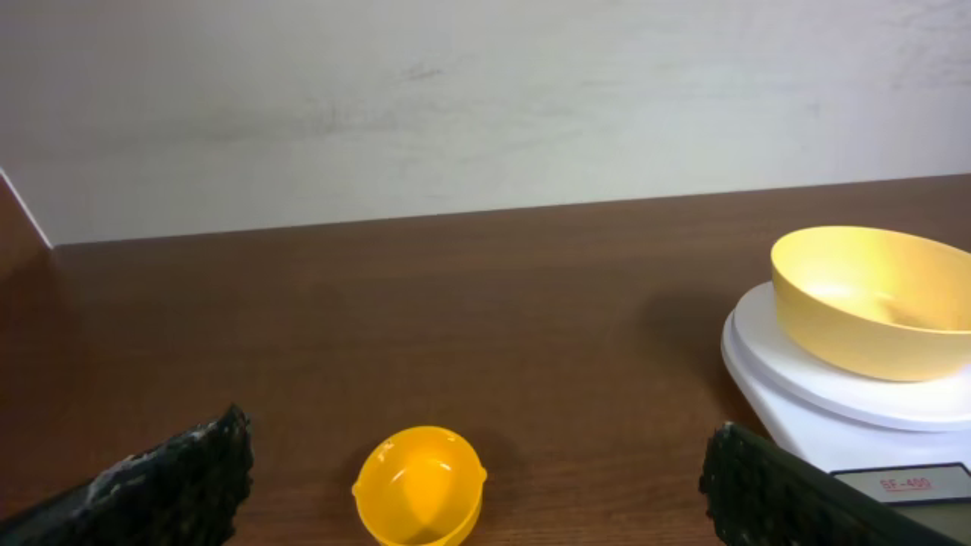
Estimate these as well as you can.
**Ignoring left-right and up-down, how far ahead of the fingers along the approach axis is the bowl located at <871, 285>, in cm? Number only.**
22.7

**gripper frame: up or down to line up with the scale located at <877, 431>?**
down

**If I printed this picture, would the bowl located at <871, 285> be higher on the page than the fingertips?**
yes

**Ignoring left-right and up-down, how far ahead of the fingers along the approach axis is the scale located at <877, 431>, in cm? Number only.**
13.0

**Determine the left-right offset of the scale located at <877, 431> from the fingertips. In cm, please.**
21.3 to the right

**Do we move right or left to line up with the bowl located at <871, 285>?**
right

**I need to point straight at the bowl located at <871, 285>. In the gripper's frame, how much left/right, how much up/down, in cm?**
26.5 to the right; 8.3 down

